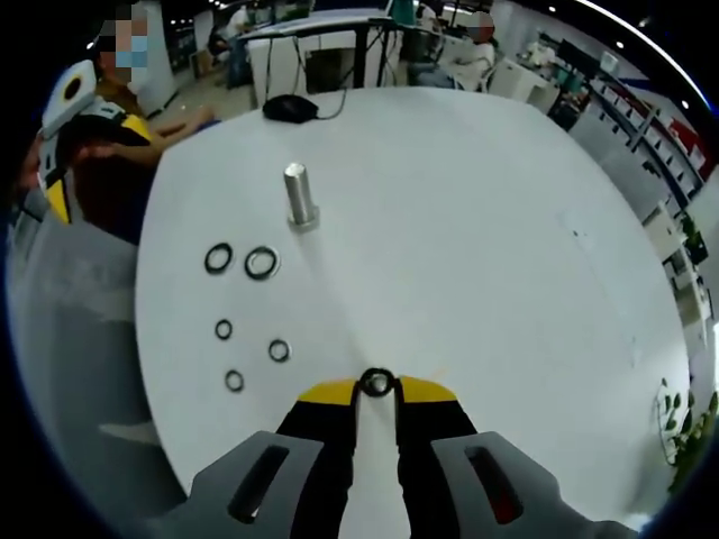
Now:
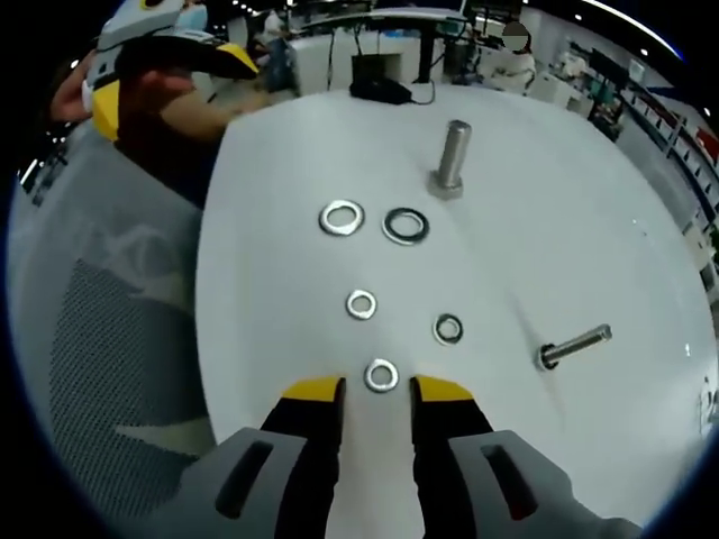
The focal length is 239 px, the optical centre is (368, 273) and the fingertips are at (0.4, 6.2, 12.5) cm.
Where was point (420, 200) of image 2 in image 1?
[279, 236]
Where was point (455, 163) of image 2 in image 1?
[298, 203]
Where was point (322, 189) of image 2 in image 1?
[212, 227]
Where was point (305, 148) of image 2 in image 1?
[206, 187]
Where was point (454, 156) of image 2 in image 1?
[296, 197]
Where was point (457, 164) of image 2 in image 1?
[300, 203]
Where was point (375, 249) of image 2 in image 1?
[239, 285]
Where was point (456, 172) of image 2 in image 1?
[300, 210]
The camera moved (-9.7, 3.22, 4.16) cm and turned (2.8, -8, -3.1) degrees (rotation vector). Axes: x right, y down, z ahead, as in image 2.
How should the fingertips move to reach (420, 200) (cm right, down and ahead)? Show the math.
Same point in image 1: (279, 236)
Lens distortion: too large to triangulate
Depth ≈ 19.1 cm
Right of the camera ≈ 4.4 cm
Down from the camera ≈ -6.2 cm
Offset = (right, down, depth) - fingertips = (4.4, -6.2, 19.1) - (0.4, 6.2, 12.5) = (4.0, -12.4, 6.6) cm
Would the fingertips close on that exact spot? no
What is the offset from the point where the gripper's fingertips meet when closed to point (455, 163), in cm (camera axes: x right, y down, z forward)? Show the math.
Same point in image 1: (298, 203)
Lens distortion: too large to triangulate
Depth ≈ 16.4 cm
Right of the camera ≈ 6.8 cm
Down from the camera ≈ -8.7 cm
Offset = (right, down, depth) - fingertips = (6.8, -8.7, 16.4) - (0.4, 6.2, 12.5) = (6.4, -14.9, 3.9) cm
Would the fingertips close on that exact spot? no
